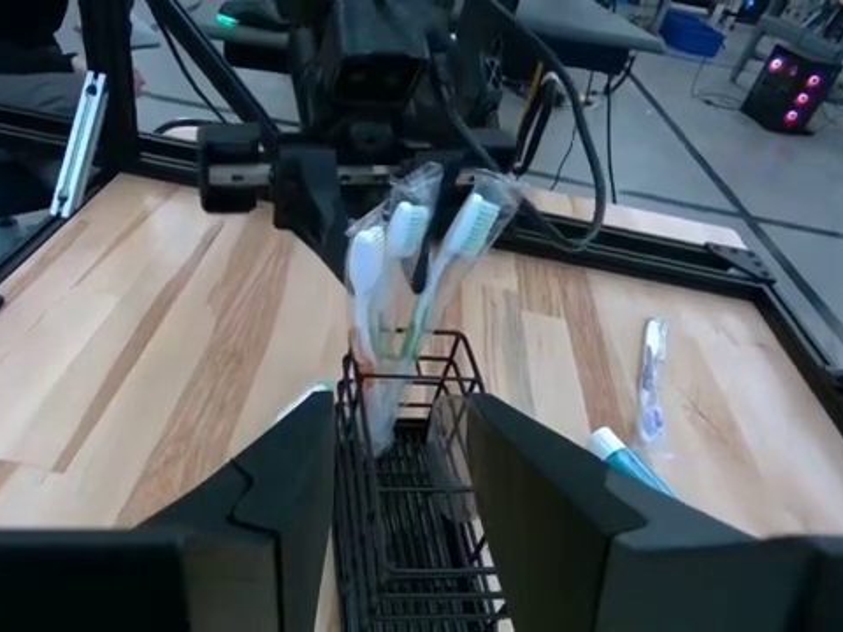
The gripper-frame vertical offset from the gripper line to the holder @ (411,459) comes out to 6.6 in down.
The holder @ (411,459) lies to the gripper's right.
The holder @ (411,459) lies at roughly 15.1 in from the camera.
